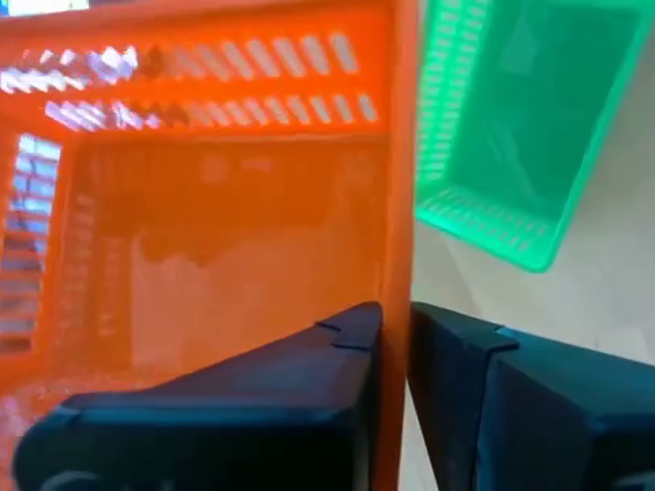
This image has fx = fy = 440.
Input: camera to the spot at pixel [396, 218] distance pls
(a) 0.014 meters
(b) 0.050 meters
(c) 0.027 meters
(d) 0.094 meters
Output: d
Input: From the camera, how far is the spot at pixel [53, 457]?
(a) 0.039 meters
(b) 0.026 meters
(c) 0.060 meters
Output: a
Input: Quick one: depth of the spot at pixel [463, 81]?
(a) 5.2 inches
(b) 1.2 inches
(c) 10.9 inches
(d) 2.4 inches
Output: c
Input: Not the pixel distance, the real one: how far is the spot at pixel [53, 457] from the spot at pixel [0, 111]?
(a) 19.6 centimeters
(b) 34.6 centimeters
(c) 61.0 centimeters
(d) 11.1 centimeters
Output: a
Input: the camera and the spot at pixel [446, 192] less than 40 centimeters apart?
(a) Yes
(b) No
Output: a
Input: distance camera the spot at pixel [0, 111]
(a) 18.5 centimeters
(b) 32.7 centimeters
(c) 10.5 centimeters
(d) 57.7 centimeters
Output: a
